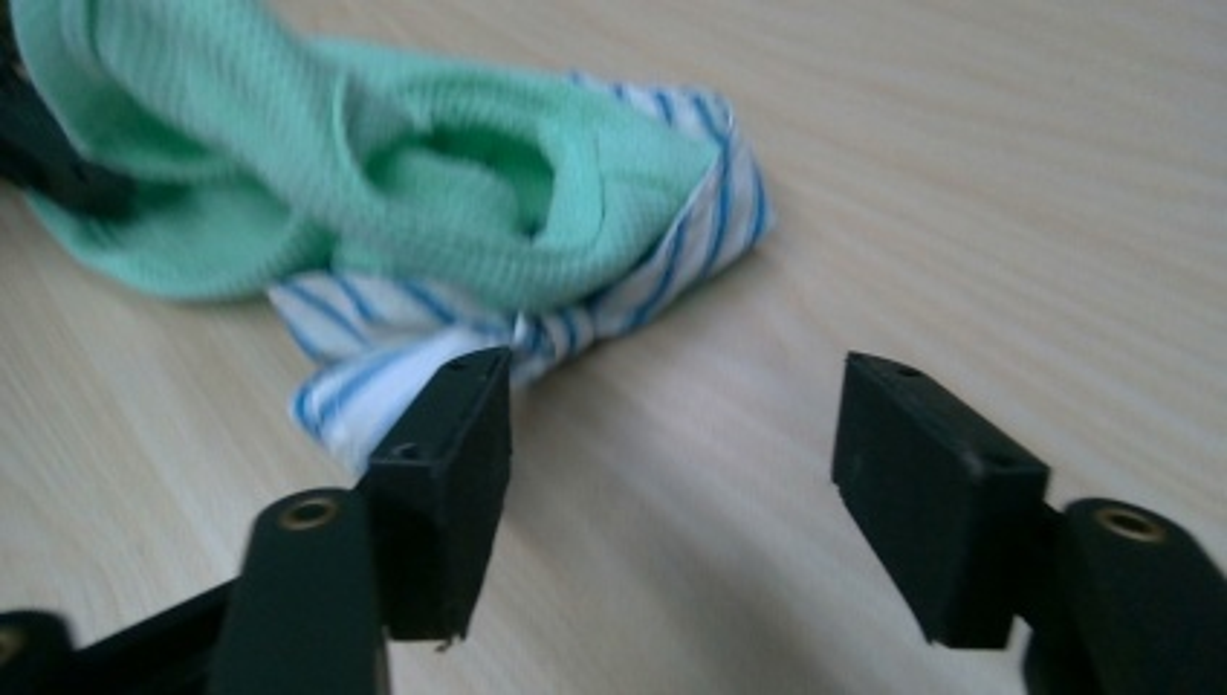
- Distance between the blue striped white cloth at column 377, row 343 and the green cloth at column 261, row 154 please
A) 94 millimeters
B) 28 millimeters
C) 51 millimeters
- C)
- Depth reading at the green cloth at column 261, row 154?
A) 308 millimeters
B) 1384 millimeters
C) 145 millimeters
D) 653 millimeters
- C)
